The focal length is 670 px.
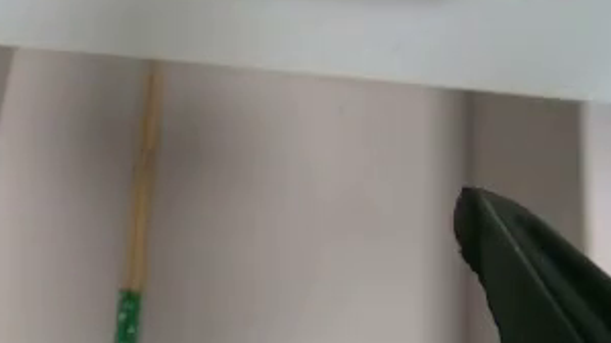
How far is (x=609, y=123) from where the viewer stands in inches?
14.56

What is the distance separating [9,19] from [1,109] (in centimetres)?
18.3

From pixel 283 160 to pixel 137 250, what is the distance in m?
0.122

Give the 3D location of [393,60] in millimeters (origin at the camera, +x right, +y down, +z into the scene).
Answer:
(36, -48, 310)

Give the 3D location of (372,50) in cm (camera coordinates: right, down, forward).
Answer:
(2.7, -5.2, 30.4)

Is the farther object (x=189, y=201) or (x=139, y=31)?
(x=189, y=201)

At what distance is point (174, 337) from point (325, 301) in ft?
0.333

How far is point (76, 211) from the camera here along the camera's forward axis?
1.435 feet

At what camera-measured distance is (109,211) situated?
17.44 inches

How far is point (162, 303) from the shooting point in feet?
1.390

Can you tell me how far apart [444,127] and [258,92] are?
0.135 metres

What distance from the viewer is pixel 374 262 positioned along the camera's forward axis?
0.462 m

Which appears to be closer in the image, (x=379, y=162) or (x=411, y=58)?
(x=411, y=58)

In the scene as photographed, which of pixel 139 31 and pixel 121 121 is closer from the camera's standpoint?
pixel 139 31

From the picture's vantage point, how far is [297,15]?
0.281 metres

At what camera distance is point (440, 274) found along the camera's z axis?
0.466 metres

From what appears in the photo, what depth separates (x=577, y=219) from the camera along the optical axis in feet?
1.161

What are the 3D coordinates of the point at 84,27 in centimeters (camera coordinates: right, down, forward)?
(-9.7, -6.4, 28.6)

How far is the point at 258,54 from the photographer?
0.989 ft

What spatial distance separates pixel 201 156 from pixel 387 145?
132 mm

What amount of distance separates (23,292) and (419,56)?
0.917 feet
